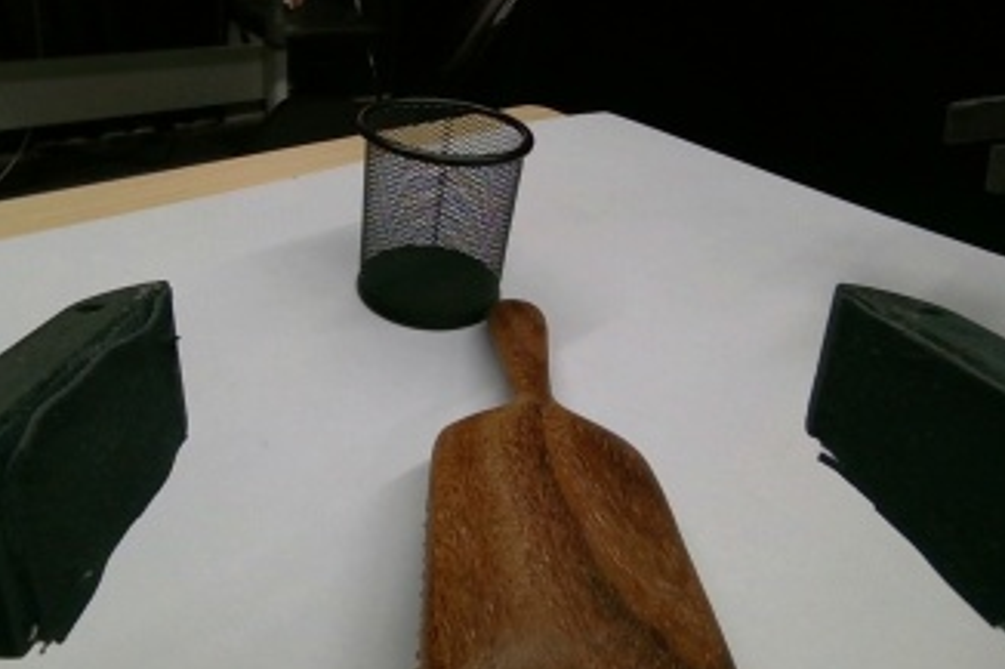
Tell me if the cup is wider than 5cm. yes
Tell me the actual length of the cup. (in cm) 12.9cm
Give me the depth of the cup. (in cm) 32.2cm
